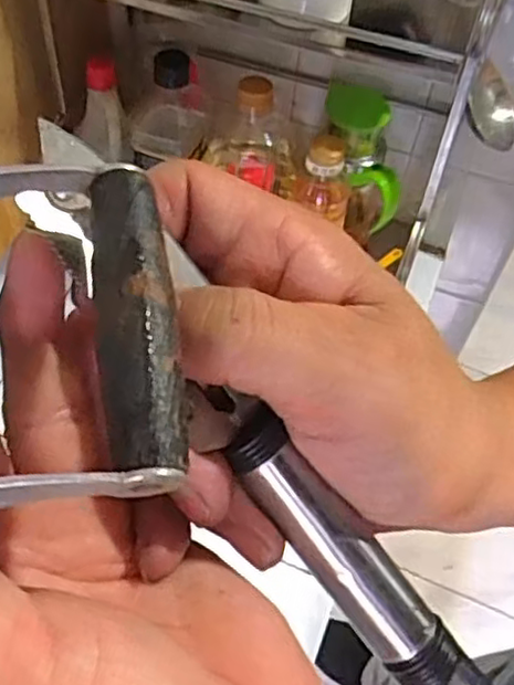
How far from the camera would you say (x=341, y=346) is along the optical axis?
0.547 ft

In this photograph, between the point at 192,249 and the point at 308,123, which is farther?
the point at 308,123

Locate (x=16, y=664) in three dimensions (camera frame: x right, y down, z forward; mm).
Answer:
(-41, 54, 125)

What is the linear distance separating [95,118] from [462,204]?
44.7cm

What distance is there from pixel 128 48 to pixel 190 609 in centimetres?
78.5

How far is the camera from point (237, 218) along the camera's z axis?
0.183 m

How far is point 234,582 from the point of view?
0.183m

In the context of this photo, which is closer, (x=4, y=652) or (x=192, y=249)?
(x=4, y=652)

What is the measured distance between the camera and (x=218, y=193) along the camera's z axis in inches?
7.23

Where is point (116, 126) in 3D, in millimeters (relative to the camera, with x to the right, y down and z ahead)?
(-152, -233, 762)

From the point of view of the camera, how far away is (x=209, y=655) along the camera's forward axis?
16.5 centimetres

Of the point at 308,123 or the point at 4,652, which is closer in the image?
the point at 4,652

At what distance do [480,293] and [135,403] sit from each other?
0.929 metres

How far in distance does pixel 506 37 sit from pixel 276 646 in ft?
2.332

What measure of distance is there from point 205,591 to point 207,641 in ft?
0.042

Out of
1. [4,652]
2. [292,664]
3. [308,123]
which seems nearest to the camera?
[4,652]

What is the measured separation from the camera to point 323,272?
182 mm

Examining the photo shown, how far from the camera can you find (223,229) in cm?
18.3

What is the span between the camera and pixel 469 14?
2.249ft

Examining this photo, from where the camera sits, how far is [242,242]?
183mm

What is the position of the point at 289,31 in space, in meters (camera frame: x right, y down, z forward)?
(0.027, -0.268, 0.612)

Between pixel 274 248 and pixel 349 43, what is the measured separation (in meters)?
0.471

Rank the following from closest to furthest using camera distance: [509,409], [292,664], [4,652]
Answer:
[4,652], [292,664], [509,409]
